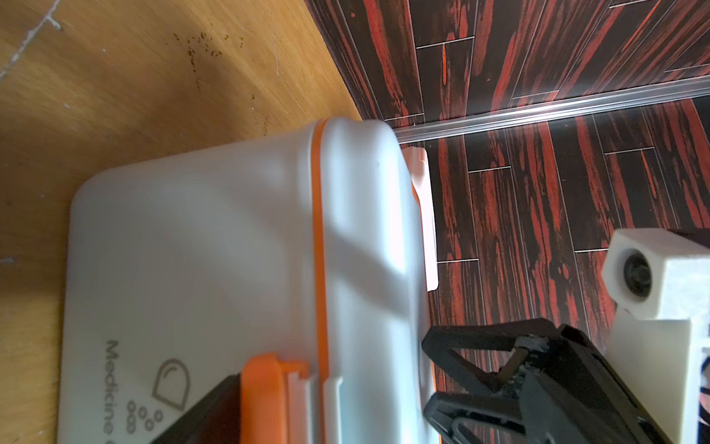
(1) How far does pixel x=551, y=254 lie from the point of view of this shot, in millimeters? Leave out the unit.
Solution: 654
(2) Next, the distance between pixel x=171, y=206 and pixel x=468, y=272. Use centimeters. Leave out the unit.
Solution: 70.1
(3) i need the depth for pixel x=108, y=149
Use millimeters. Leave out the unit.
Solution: 168
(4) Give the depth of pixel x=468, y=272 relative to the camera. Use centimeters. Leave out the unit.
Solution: 70.9
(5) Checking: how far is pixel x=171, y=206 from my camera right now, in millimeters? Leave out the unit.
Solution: 125
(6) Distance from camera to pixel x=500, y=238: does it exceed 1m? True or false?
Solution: False
